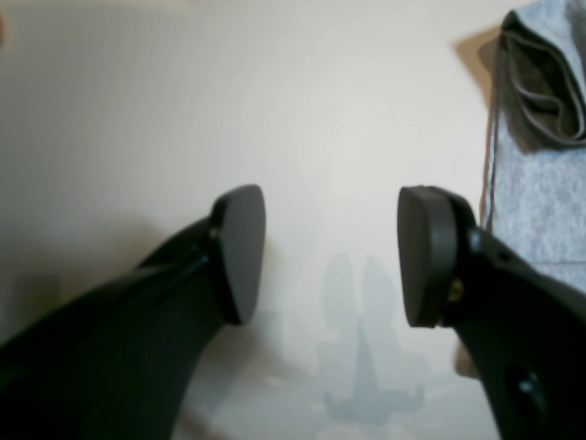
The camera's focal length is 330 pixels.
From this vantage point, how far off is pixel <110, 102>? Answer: 31.4 centimeters.
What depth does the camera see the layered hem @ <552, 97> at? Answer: 17.7 centimeters.
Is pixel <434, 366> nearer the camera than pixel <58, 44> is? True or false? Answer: True.
